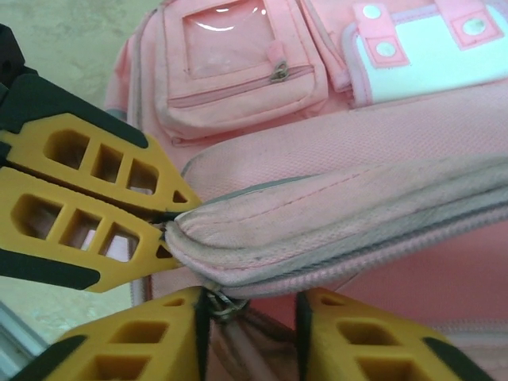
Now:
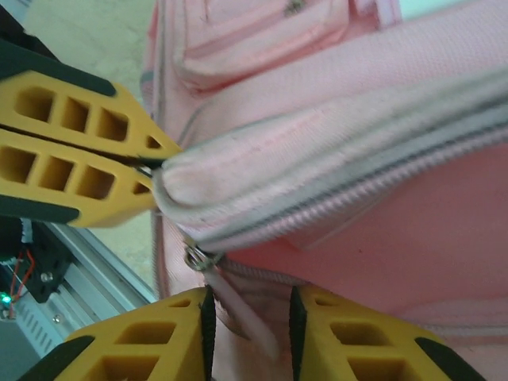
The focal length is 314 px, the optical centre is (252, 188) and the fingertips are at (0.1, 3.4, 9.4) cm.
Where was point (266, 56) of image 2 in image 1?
[254, 117]
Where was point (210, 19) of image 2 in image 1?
[193, 73]
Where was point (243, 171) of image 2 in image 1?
[279, 221]
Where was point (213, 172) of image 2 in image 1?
[244, 221]
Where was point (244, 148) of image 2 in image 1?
[274, 202]
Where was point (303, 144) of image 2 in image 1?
[342, 199]
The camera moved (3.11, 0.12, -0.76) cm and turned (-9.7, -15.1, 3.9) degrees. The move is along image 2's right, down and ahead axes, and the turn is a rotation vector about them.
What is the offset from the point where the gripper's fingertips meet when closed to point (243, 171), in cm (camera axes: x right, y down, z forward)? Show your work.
Match in image 1: (279, 221)
Lens distortion: small
With the camera's turn undone = (279, 221) rotated by (9.7, 15.1, -3.9) degrees = (367, 163)
Shift in x = 367 − 243 = 124 px
Pixels from centre = 367 − 252 = 115 px
Depth = (focal length × move right − pixels from centre × move ahead) ÷ shift = (314 × 3.11 − 115 × (-0.76)) ÷ 124 = (976.54 − (-87.4)) ÷ 124 = 1063.94 ÷ 124 = 8.6 cm
Right of the camera = (x − centre x) × depth ÷ focal length = (243 − 252) × 8.6 ÷ 314 = -0.2 cm
Down from the camera = (y − centre y) × depth ÷ focal length = (171 − 188) × 8.6 ÷ 314 = -0.5 cm
From the fingertips = (right, down, depth) − fingertips = (-0.2, -0.5, 8.6) − (0.1, 3.4, 9.4) = (-0.3, -3.9, -0.8) cm
If I closed now, would that point be between the fingertips? no
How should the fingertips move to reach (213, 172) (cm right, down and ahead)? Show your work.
Match in image 1: (244, 221)
Lens distortion: small
With the camera's turn undone = (244, 221) rotated by (9.7, 15.1, -3.9) degrees = (329, 165)
Shift in x = 329 − 213 = 116 px
Pixels from centre = 329 − 252 = 77 px
Depth = (focal length × move right − pixels from centre × move ahead) ÷ shift = (314 × 3.11 − 77 × (-0.76)) ÷ 116 = (976.54 − (-58.52)) ÷ 116 = 1035.06 ÷ 116 = 8.9 cm
Right of the camera = (x − centre x) × depth ÷ focal length = (213 − 252) × 8.9 ÷ 314 = -1.1 cm
Down from the camera = (y − centre y) × depth ÷ focal length = (172 − 188) × 8.9 ÷ 314 = -0.5 cm
From the fingertips = (right, down, depth) − fingertips = (-1.1, -0.5, 8.9) − (0.1, 3.4, 9.4) = (-1.2, -3.9, -0.5) cm
If I closed now, would that point be between the fingertips? no
